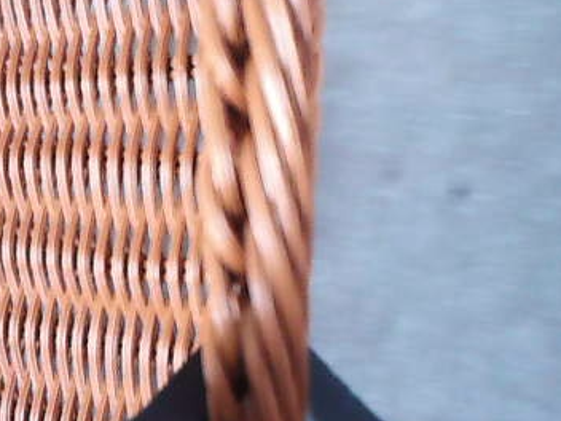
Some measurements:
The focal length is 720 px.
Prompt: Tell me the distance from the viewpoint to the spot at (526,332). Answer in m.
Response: 0.233 metres

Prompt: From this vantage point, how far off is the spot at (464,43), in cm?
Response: 25.8 centimetres

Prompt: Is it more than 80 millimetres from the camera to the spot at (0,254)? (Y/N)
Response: Y

